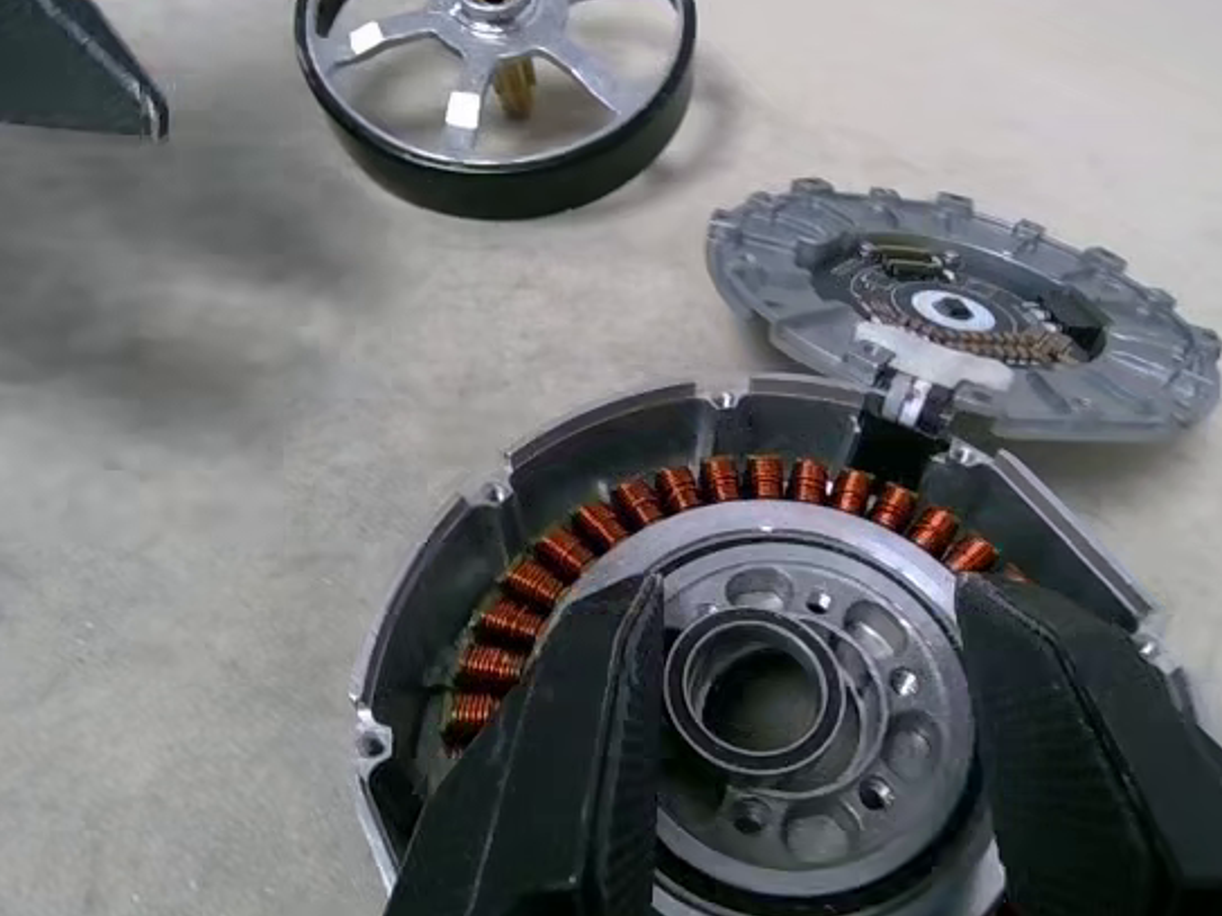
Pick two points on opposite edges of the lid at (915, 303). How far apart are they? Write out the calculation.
Real size ≈ 8.8 cm
Edge pixels: (710, 228), (1209, 411)
Size in the image = √((1209 − 710)² + (411 − 228)²) = 531 px
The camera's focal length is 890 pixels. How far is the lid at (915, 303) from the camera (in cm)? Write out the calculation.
Depth = focal length × real size ÷ size in the image = 890 × 8.8 ÷ 531 = 14.7 cm
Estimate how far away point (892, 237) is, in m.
0.181
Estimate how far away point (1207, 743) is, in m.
0.067
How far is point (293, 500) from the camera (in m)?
0.139
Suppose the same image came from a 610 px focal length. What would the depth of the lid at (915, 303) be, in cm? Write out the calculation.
Depth = focal length × real size ÷ size in the image = 610 × 8.8 ÷ 531 = 10.1 cm
